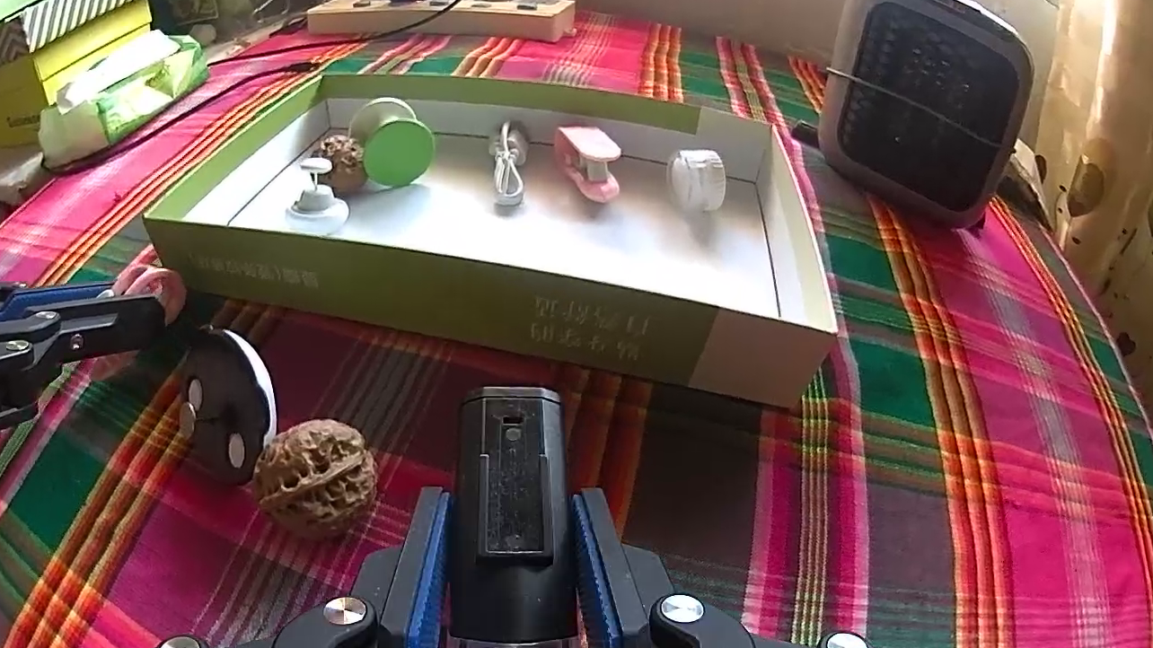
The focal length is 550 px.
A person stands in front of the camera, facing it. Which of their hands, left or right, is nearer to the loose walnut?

right

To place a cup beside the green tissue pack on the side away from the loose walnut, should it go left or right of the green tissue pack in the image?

left

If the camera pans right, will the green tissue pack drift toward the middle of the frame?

no

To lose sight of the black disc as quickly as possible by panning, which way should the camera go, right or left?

right

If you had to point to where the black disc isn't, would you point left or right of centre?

right

